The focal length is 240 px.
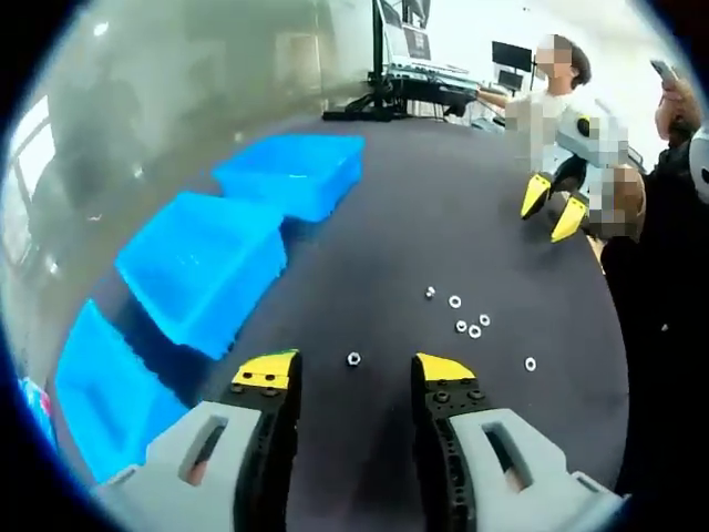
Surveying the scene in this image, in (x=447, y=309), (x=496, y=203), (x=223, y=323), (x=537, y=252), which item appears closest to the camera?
(x=223, y=323)

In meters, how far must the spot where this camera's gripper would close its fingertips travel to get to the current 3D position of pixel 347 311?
0.044

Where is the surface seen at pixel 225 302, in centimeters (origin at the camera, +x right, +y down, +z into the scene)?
(-8.9, 2.9, 13.3)

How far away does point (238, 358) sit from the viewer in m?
0.138

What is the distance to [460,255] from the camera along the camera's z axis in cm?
20.1

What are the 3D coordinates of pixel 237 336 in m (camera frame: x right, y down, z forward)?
(-0.092, 0.058, 0.150)

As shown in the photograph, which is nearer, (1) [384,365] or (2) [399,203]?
(1) [384,365]

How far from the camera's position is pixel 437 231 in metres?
0.224

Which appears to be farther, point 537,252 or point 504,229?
point 504,229

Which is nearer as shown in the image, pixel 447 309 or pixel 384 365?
pixel 384 365

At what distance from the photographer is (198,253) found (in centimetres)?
21.0

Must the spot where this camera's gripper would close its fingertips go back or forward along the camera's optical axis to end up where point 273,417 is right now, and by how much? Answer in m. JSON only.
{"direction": "back", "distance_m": 0.066}

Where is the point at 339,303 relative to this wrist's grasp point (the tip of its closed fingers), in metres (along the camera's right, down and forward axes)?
(-0.014, -0.017, 0.047)

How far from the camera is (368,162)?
1.106 feet

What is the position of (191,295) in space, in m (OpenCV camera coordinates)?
(-0.155, 0.034, 0.171)

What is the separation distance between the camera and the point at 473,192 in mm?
277

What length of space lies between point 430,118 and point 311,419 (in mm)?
714

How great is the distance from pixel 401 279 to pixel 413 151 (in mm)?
281

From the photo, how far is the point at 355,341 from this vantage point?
0.492ft

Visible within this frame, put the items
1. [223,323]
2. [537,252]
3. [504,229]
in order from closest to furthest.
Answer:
[223,323], [537,252], [504,229]

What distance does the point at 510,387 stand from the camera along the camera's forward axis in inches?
4.61

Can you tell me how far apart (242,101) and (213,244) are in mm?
425

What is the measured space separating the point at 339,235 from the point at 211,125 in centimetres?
42.4

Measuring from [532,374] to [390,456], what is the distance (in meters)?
0.112

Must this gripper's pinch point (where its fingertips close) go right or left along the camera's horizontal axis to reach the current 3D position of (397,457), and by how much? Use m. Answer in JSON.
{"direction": "right", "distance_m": 0.023}

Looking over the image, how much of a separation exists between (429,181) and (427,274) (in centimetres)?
16.2

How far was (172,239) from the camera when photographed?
0.661ft
